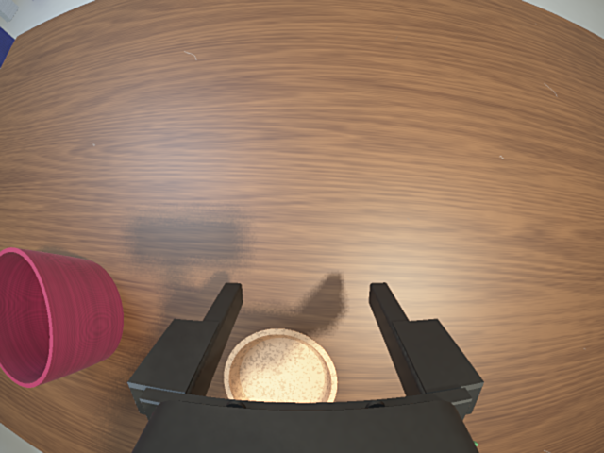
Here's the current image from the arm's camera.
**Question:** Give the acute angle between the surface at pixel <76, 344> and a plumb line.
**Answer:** 1°

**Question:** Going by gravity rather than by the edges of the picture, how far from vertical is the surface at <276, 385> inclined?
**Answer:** 90°

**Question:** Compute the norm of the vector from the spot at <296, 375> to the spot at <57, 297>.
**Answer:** 6.6 in

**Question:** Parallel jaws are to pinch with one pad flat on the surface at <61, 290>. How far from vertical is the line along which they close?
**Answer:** 90°

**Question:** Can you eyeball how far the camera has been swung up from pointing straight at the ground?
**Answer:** 9°

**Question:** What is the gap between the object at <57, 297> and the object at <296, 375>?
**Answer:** 3.7 in

